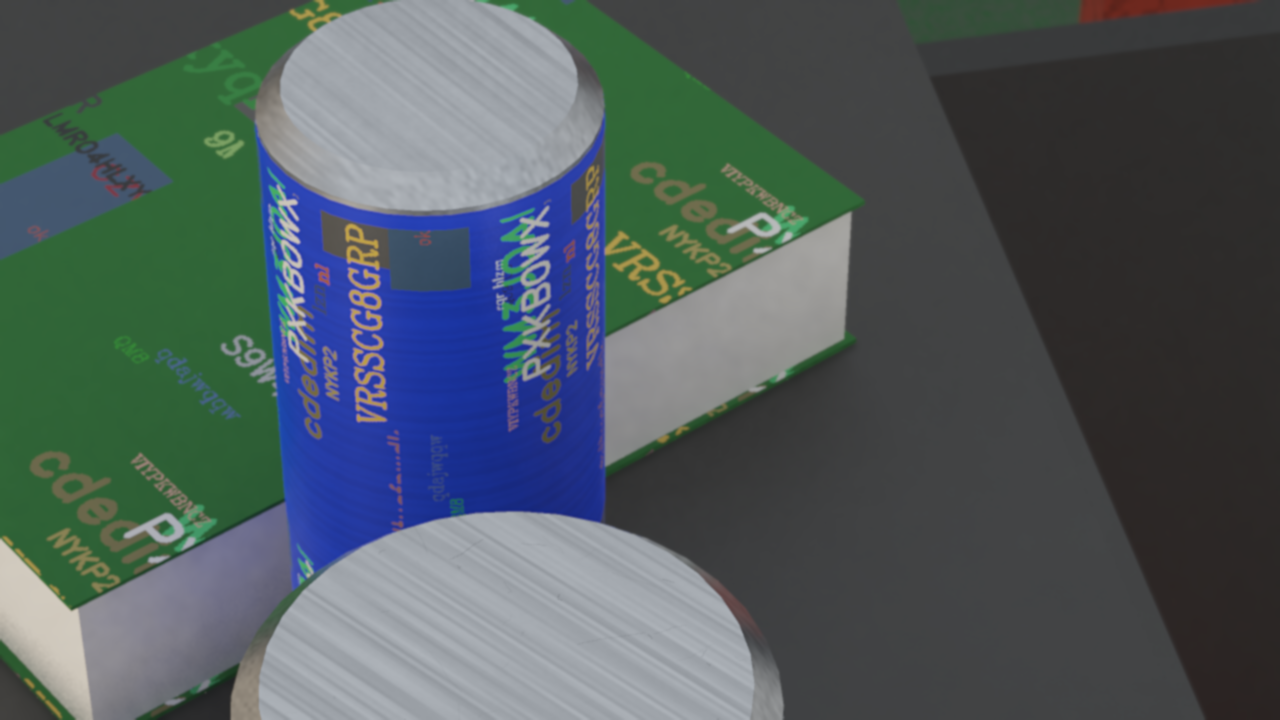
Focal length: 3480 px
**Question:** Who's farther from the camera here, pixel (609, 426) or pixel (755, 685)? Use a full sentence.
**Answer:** As for pixel (609, 426) and pixel (755, 685), the farther away is pixel (609, 426).

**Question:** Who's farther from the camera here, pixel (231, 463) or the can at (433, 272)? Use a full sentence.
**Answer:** From the camera's viewpoint, the farther of pixel (231, 463) and the can at (433, 272) is pixel (231, 463).

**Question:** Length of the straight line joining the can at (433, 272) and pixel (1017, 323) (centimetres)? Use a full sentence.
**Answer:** The can at (433, 272) and pixel (1017, 323) sit about 20.7 centimeters from each other.

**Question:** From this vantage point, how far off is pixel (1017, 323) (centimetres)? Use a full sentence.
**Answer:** By my estimate, pixel (1017, 323) is 69.3 centimeters from the camera.

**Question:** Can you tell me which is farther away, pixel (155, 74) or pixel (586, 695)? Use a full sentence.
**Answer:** Of pixel (155, 74) and pixel (586, 695), the one with the larger depth is pixel (155, 74).

